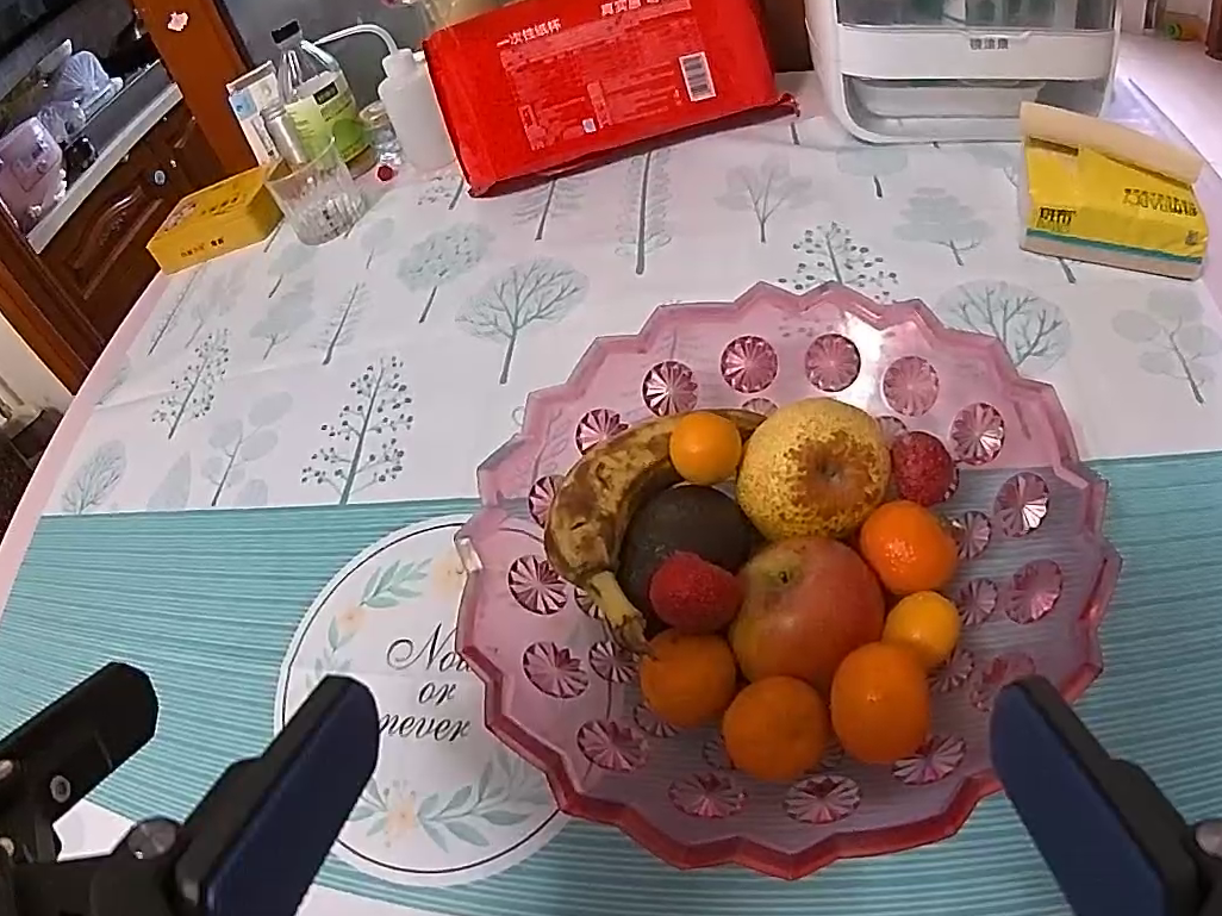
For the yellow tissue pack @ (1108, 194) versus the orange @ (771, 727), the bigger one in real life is the yellow tissue pack.
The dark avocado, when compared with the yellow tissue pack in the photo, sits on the left.
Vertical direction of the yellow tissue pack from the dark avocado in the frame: up
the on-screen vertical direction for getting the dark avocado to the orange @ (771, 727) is down
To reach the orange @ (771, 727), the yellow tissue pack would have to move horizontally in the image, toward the left.
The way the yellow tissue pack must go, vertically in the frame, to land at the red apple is down.
